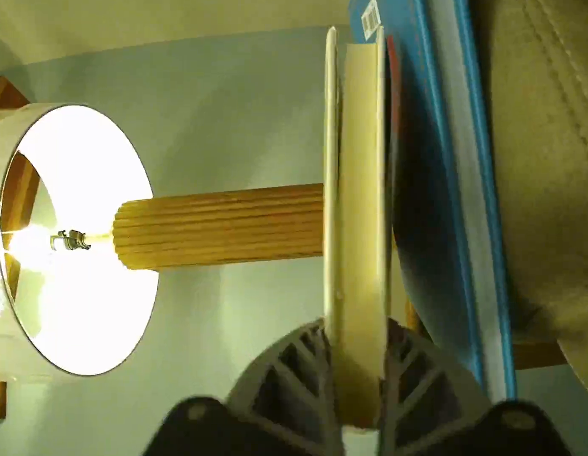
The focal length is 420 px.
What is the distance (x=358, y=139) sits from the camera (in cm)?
12.7

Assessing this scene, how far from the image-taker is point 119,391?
0.980 m

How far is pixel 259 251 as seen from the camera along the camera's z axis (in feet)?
2.133

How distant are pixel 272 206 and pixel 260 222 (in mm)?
30

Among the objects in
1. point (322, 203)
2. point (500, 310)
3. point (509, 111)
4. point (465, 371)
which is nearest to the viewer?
point (465, 371)

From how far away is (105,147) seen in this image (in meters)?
0.836

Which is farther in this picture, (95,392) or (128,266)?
(95,392)

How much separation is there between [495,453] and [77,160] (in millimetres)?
948

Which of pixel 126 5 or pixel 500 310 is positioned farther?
pixel 126 5

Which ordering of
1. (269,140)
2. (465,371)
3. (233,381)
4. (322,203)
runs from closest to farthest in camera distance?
(465,371), (322,203), (233,381), (269,140)

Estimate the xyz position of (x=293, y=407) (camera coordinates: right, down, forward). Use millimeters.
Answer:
(-1, 39, 89)

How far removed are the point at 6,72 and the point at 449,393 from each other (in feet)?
6.061

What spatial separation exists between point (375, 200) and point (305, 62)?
4.061ft

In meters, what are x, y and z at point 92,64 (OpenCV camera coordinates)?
(-0.690, -0.548, 1.385)

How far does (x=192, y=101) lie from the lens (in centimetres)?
125.8

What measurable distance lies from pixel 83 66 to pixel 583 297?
5.282ft

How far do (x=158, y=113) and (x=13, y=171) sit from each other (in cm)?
46.2

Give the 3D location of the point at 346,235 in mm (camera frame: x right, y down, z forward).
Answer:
(15, 2, 122)

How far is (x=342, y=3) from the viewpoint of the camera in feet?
3.968

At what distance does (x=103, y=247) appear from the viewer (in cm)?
73.9

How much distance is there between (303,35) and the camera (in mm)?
1295

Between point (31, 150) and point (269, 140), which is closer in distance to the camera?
point (31, 150)

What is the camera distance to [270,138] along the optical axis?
3.833 feet
